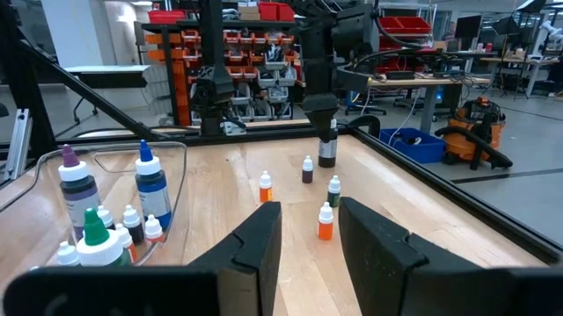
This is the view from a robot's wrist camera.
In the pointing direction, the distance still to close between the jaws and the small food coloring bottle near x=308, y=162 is 15in.
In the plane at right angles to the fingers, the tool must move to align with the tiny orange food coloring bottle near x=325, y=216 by 2in right and 5in down.
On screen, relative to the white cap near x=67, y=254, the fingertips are higher.
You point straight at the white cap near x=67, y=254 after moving 8in left and 5in down.
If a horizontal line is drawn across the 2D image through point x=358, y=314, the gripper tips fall above it.
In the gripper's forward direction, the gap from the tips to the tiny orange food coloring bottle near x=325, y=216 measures 8in.
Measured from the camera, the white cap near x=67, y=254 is 10in away.
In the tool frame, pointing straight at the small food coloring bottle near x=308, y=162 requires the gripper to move down.
